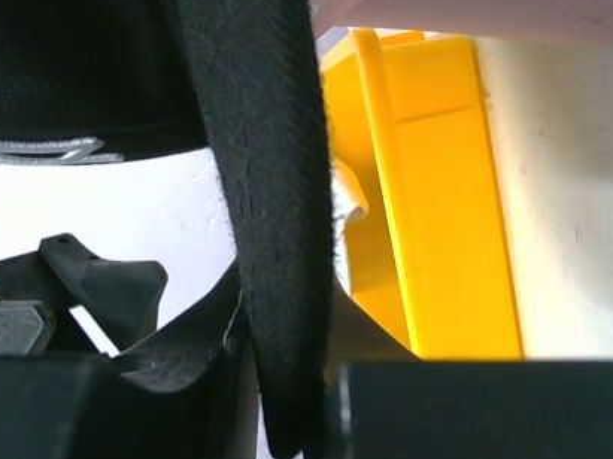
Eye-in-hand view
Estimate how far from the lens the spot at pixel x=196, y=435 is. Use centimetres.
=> 6.2 cm
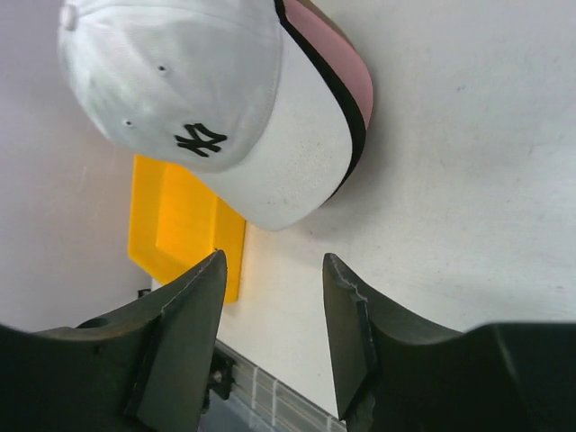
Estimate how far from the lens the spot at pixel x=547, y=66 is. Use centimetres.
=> 24.8 cm
